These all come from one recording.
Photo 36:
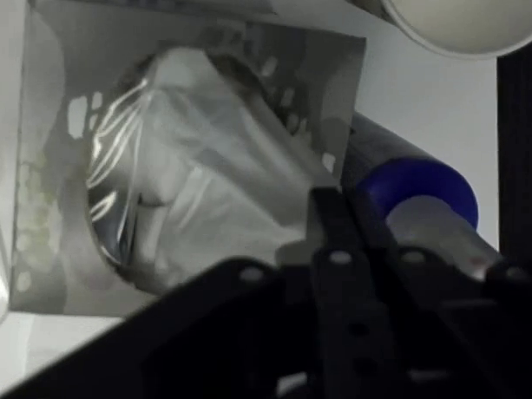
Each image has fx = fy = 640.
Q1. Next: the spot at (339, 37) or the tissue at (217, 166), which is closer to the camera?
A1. The tissue at (217, 166) is the nearer one.

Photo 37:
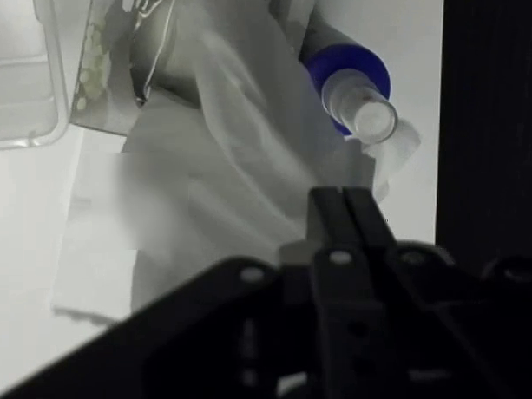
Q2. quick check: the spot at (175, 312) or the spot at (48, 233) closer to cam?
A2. The spot at (175, 312) is nearer.

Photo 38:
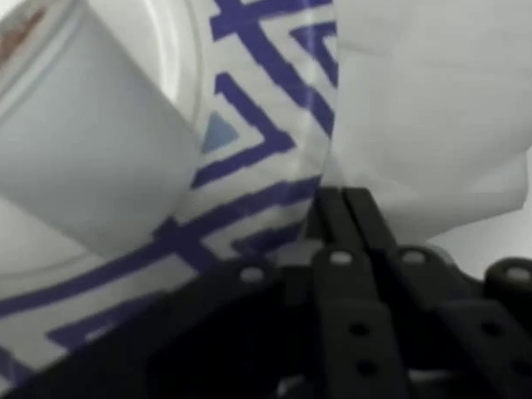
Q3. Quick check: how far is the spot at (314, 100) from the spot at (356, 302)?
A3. roughly 79 millimetres

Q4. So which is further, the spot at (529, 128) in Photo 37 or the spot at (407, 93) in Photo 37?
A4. the spot at (529, 128) in Photo 37

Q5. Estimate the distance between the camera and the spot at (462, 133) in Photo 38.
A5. The spot at (462, 133) in Photo 38 sits about 193 millimetres away.

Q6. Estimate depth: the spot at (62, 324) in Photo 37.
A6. The depth is 539 millimetres.

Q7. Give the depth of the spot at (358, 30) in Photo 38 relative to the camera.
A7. That's 187 millimetres.

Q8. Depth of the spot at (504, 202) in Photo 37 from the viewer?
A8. Around 1473 millimetres.

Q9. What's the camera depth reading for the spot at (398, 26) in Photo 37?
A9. Estimated at 473 millimetres.

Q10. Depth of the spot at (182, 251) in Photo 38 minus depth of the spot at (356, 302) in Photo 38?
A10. Depth difference is 63 millimetres.

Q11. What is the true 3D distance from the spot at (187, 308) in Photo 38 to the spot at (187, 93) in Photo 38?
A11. About 80 millimetres.

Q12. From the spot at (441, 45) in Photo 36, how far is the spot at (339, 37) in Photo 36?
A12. Best guess: 53 millimetres.

